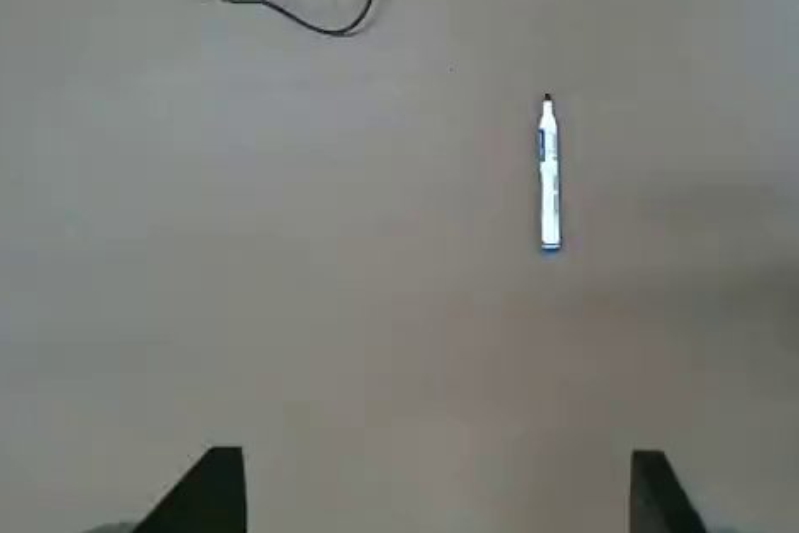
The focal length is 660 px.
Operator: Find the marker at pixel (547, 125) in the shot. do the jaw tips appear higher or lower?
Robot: lower
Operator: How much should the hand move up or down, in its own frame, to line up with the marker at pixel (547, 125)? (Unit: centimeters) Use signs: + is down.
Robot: -10.1
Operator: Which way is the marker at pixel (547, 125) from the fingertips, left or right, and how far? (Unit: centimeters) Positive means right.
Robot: 6.2
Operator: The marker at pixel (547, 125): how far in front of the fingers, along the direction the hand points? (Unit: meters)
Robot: 0.429
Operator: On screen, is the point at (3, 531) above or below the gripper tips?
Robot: below
